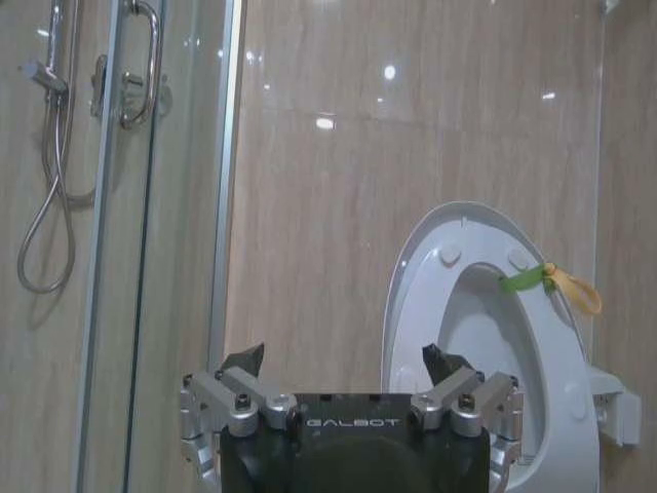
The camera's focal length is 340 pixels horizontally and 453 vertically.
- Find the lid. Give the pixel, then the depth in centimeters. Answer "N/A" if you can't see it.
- column 409, row 298, 62.0 cm
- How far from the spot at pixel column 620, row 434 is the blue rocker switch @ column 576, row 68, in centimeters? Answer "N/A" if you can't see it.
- N/A
